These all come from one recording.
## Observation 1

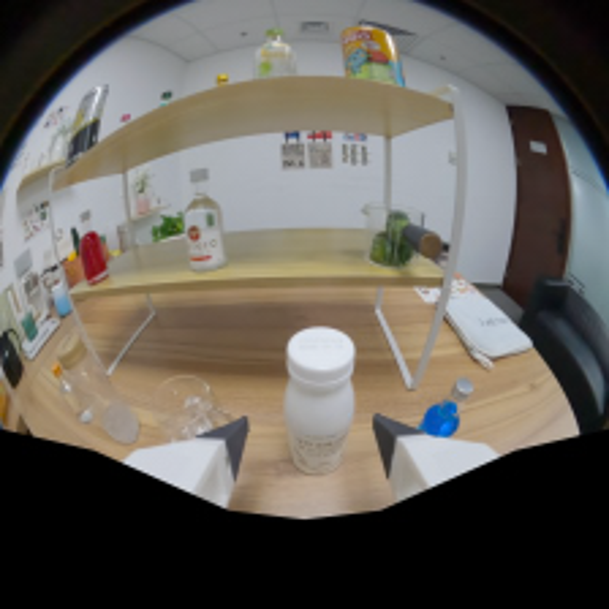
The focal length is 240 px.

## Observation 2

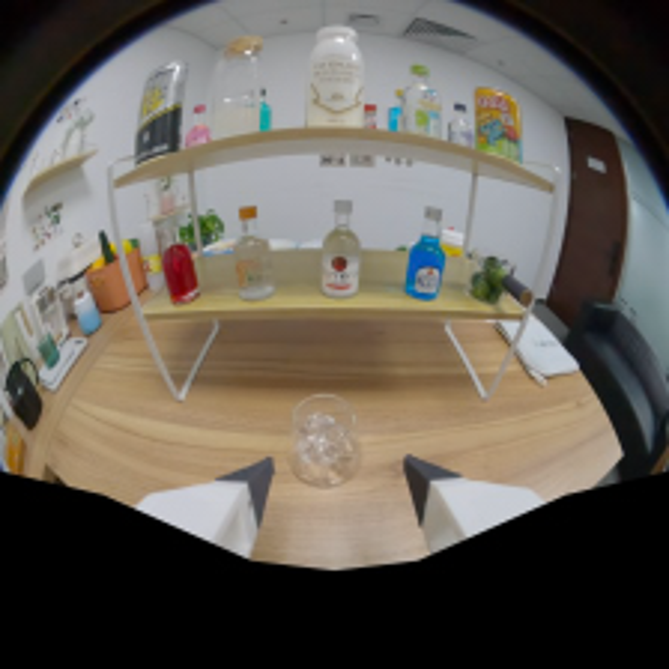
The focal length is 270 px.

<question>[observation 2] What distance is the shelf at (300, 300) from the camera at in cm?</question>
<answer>The shelf at (300, 300) appears at a camera distance of 26.5 cm.</answer>
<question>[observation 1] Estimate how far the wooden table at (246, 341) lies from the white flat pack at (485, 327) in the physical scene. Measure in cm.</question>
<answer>A straight line from the white flat pack at (485, 327) to the wooden table at (246, 341) would be 43.5 cm long.</answer>
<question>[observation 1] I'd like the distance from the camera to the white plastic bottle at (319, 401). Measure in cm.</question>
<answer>Along the camera's viewing axis, the white plastic bottle at (319, 401) is 12.2 cm out.</answer>
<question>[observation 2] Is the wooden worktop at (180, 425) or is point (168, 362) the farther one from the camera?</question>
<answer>Depth comparison of the wooden worktop at (180, 425) and point (168, 362): the farther is point (168, 362).</answer>
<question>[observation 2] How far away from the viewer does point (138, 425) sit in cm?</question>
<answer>The z-distance from the camera to point (138, 425) is 29.5 cm.</answer>
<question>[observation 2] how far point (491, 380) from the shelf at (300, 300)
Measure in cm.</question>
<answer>Between point (491, 380) and the shelf at (300, 300), the distance is 34.8 cm.</answer>
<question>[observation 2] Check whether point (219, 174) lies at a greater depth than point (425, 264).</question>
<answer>yep</answer>
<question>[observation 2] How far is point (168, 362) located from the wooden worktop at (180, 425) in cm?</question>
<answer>The wooden worktop at (180, 425) lies at a distance from point (168, 362) of about 15.7 cm.</answer>
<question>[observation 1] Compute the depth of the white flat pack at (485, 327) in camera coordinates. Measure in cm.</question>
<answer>The distance from the camera to the white flat pack at (485, 327) is 34.8 cm.</answer>
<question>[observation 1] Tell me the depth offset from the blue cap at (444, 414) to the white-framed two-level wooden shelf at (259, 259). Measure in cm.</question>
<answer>With the blue cap at (444, 414) set to zero depth, the white-framed two-level wooden shelf at (259, 259) sits at 6.3 cm.</answer>
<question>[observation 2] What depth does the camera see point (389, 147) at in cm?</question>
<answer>Point (389, 147) appears at a camera distance of 20.3 cm.</answer>
